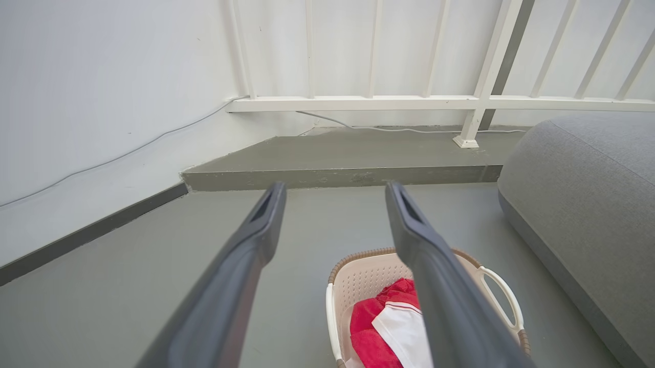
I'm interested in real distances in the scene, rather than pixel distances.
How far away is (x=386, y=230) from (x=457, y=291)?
26.06 inches

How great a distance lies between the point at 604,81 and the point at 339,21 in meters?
1.003

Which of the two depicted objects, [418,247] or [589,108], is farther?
[589,108]

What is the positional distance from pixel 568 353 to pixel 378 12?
883 millimetres

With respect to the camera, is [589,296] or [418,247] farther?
[589,296]

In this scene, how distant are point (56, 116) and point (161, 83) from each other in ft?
0.780

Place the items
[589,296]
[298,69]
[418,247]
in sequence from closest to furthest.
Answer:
[418,247] → [589,296] → [298,69]

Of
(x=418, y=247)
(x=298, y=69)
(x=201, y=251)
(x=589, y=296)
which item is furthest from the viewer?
(x=298, y=69)

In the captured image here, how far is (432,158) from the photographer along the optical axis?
2.905 ft

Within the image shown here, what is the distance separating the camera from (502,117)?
1102 mm

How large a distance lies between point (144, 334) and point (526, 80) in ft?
4.886

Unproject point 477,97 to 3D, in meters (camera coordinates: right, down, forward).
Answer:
(0.518, -0.272, 0.853)

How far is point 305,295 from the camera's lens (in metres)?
0.551

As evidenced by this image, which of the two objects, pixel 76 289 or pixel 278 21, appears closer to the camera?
pixel 76 289

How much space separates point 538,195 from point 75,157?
1.092m

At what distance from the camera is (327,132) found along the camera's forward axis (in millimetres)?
1056

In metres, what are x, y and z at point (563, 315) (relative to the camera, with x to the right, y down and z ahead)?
(0.497, 0.295, 0.497)

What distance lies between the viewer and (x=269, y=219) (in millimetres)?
88

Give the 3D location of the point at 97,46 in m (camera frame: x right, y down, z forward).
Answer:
(-0.517, -0.292, 0.533)

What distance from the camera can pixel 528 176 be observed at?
0.573 meters

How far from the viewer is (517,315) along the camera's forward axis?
37.9cm

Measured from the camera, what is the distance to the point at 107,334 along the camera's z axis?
48.3 centimetres

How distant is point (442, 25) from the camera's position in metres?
0.709
